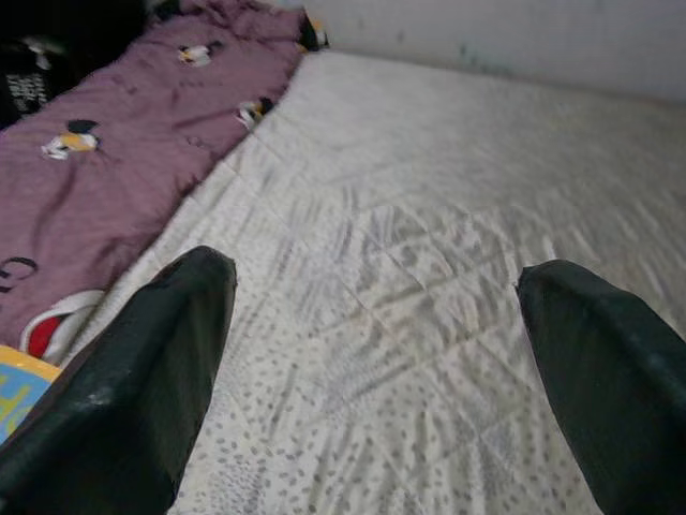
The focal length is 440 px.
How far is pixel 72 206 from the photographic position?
64.4 cm

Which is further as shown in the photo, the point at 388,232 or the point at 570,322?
the point at 388,232

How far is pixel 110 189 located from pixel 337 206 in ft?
1.173

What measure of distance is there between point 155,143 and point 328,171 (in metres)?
0.313

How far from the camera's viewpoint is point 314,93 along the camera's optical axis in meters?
1.062

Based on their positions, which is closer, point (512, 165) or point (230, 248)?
point (230, 248)

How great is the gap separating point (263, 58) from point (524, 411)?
1008 mm

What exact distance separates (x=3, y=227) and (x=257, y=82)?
0.608 meters

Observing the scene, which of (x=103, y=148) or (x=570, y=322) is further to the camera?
(x=103, y=148)

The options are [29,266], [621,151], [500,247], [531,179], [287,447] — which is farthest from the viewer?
[621,151]

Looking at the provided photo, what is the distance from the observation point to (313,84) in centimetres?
110.6

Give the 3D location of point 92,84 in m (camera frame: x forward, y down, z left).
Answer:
(0.952, -0.369, 0.553)

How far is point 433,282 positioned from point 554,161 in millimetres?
495

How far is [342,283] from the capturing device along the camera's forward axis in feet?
1.968

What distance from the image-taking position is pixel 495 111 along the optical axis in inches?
42.61

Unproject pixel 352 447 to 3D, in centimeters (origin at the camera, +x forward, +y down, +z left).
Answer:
(43.4, 19.5, -0.8)

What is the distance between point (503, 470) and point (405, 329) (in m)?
0.186

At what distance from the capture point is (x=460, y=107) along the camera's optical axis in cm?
107.9

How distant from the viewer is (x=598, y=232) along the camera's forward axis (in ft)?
2.438

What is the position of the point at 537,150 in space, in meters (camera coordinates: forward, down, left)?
(0.945, -0.221, -0.420)

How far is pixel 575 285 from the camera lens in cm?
8.2

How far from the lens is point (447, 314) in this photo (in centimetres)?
57.4

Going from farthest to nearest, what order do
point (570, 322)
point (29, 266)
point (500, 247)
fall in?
point (500, 247)
point (29, 266)
point (570, 322)
